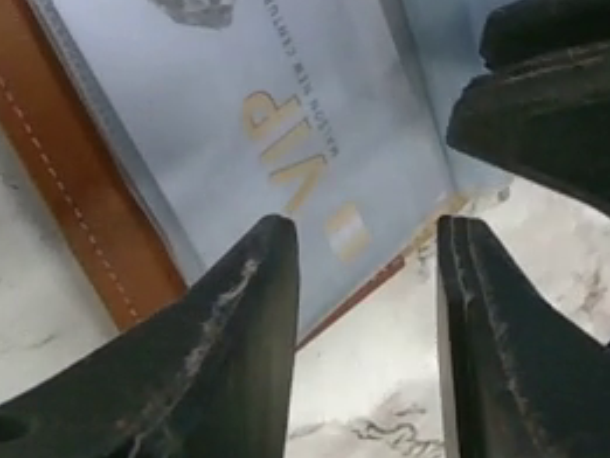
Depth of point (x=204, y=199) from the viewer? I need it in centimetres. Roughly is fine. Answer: 18 centimetres.
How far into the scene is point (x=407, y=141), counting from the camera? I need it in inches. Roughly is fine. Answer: About 8 inches.
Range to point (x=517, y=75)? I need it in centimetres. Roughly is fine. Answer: Its depth is about 17 centimetres.
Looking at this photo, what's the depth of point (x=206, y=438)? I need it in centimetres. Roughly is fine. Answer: I'd estimate 8 centimetres.
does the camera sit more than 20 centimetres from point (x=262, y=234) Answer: No
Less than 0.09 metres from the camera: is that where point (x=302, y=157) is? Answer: No
